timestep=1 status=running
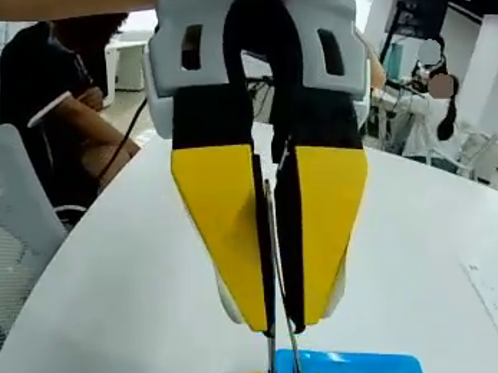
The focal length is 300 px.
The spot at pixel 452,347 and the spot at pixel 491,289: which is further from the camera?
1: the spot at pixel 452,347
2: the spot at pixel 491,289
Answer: 2
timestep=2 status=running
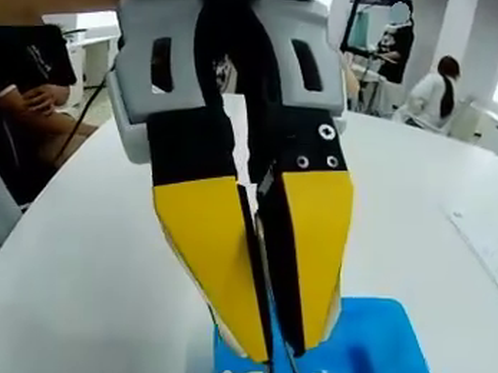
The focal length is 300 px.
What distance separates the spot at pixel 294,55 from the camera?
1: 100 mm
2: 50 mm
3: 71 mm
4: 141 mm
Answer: 1
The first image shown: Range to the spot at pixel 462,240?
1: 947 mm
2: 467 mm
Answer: 2
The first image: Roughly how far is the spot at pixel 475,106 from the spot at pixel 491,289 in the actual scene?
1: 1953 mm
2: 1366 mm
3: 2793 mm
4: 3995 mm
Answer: 4
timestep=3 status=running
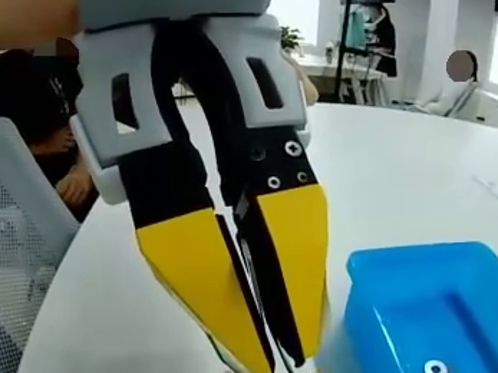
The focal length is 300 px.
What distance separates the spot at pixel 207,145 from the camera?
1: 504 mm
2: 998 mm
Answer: 1
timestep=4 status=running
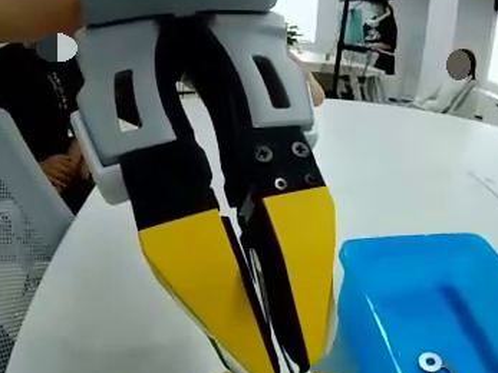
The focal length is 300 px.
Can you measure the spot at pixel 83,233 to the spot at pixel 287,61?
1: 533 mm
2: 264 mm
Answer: 2
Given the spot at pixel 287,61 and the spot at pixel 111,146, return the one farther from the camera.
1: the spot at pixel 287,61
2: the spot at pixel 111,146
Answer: 1
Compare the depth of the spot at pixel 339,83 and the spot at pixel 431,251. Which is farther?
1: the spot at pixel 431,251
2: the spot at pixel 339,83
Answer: 2
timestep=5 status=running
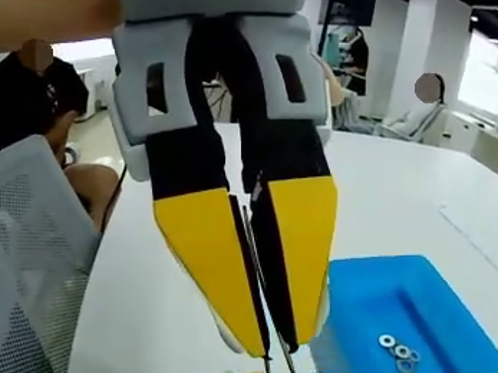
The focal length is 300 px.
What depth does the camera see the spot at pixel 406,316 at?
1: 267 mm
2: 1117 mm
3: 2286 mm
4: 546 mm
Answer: 1
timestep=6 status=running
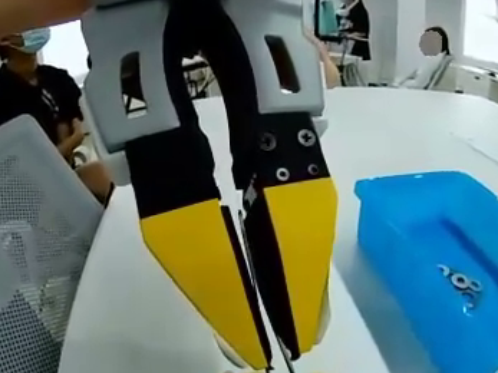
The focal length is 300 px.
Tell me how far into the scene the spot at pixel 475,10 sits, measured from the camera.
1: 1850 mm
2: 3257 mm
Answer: 2
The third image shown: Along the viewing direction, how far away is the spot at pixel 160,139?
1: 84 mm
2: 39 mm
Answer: 1
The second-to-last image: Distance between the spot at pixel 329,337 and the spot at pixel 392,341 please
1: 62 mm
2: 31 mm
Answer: 1
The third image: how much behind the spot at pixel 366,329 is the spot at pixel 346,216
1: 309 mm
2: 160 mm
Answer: 2
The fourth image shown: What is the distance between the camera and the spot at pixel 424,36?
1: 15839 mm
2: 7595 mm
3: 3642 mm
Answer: 3
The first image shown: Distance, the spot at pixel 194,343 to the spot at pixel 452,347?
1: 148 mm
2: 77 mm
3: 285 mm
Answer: 3
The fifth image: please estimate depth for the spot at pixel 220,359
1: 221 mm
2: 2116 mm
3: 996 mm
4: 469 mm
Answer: 1
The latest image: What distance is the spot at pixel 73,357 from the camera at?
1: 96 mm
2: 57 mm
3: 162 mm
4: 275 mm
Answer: 3
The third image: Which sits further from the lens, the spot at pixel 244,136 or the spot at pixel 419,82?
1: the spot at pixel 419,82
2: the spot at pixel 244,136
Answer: 1
